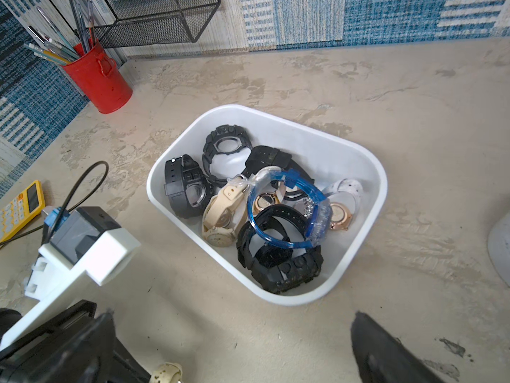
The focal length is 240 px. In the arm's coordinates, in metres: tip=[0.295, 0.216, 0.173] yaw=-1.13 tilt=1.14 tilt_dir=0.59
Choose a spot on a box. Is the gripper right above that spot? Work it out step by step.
Box: at (303, 130)
Where the gripper would land: (287, 366)
Gap right in the image ≈ 0.051 m
Gap up in the image ≈ 0.200 m
Image right, in the arm's axes = (cos(yaw), sin(yaw)) = (cos(-1.13), sin(-1.13)) = (0.427, -0.904)
Image up, in the arm's axes = (-sin(yaw), cos(yaw)) = (0.904, 0.427)
Move = gap right × image right + gap up × image up = 0.051 × (0.427, -0.904) + 0.200 × (0.904, 0.427) = (0.203, 0.039) m
Goal = tip + move = (0.295, 0.216) + (0.203, 0.039) = (0.498, 0.255) m
Distance to move = √(0.203² + 0.039²) = 0.207 m
Lined up (within 0.02 m)? 0.207 ≥ 0.02, so no
